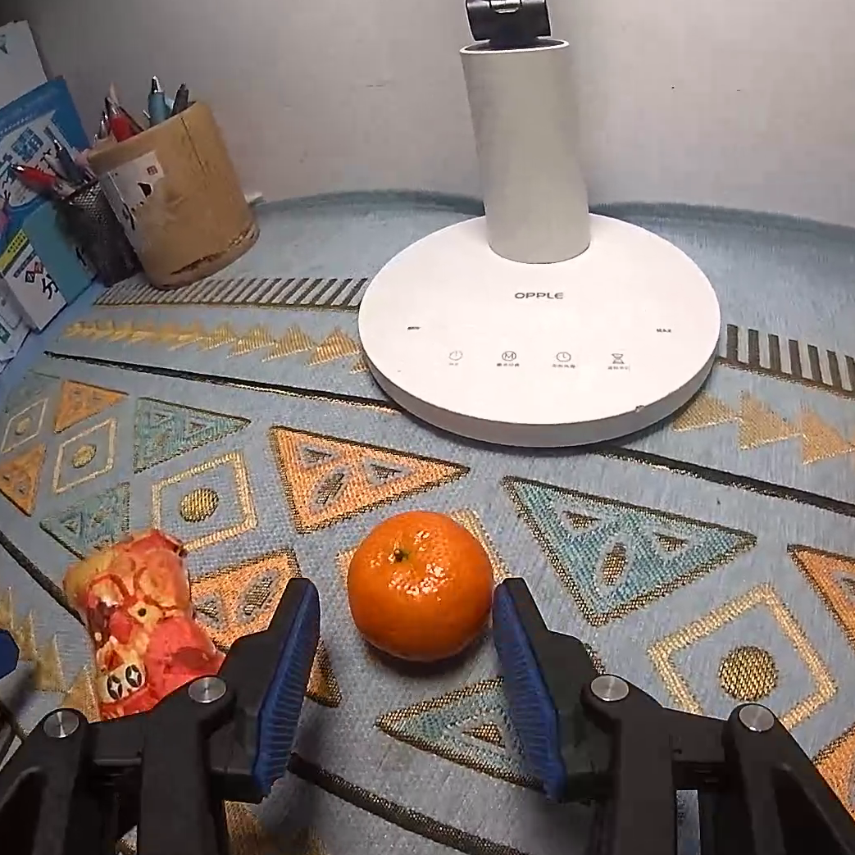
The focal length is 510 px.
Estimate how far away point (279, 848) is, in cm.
10.7
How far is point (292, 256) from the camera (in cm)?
30.9
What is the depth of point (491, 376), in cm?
17.5
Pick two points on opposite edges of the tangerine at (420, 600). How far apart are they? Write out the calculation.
Real span ≈ 3.8 cm
Edges: (420, 511), (420, 661)
Span in pixels = 661 − 511 = 150 px
